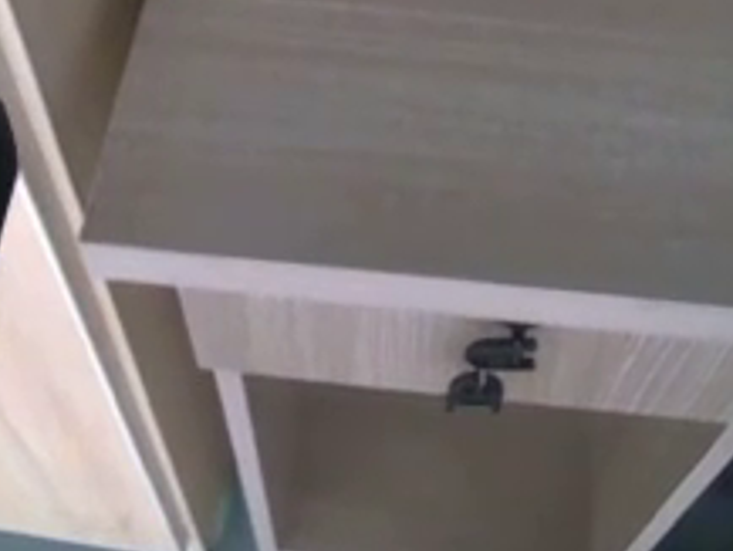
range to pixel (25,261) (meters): 0.542
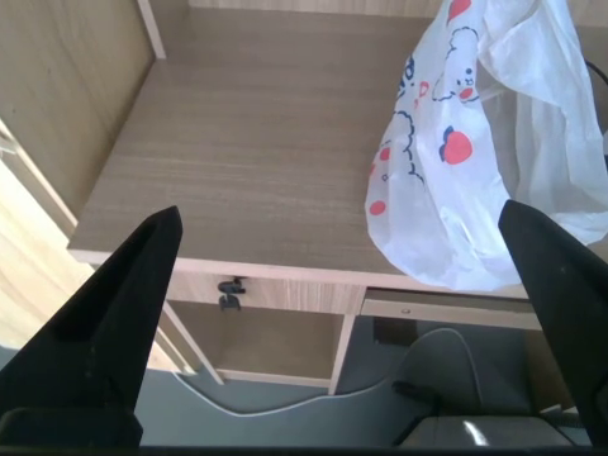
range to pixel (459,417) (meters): 1.005
